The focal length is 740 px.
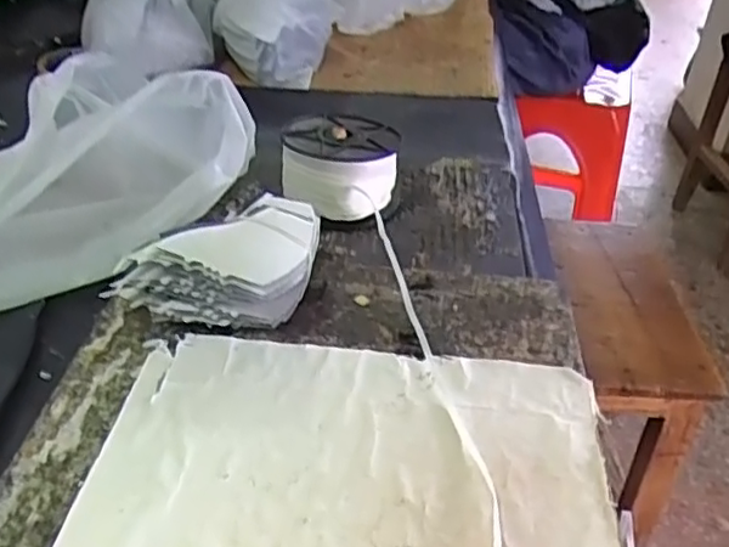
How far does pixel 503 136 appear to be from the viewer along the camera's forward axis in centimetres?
74.4

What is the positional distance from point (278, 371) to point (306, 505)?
95 millimetres

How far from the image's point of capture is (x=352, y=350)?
44.6 centimetres

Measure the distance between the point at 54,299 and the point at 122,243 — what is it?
0.057 meters

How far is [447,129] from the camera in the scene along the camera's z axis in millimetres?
789

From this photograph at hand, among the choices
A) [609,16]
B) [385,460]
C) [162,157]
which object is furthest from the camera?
[609,16]

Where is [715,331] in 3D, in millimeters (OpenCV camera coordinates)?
(791, 130, 1682)

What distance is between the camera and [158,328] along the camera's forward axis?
1.491 feet

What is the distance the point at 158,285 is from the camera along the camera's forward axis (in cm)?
43.9

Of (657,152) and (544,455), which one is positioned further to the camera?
(657,152)

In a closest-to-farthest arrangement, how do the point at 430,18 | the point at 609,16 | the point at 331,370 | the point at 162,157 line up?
1. the point at 331,370
2. the point at 162,157
3. the point at 430,18
4. the point at 609,16

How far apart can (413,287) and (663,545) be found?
37.14 inches

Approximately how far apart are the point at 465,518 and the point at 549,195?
1776 mm

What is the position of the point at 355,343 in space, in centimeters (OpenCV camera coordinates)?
(-0.6, 4.3, 45.4)

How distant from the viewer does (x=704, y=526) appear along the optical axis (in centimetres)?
125.2

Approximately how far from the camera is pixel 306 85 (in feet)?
2.735

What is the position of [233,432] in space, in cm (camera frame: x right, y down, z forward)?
(-6.8, 8.3, 39.0)

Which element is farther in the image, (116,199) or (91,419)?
(116,199)

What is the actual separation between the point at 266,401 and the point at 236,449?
0.035 m

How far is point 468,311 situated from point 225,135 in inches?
8.30

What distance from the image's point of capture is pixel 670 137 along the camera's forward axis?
2558mm

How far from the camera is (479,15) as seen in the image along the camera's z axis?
3.356 ft
